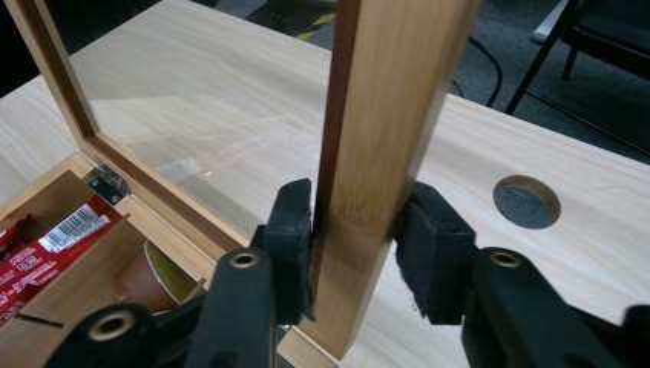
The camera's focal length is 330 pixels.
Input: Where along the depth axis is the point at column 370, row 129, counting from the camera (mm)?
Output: Close to 68 millimetres.
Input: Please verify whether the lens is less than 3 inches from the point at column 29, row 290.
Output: no
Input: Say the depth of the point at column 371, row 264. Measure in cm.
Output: About 9.2 centimetres.
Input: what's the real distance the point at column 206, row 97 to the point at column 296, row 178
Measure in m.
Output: My estimate is 0.156 metres.
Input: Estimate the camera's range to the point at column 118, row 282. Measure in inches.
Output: I'd say 7.8 inches.
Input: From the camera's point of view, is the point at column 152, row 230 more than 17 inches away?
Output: no
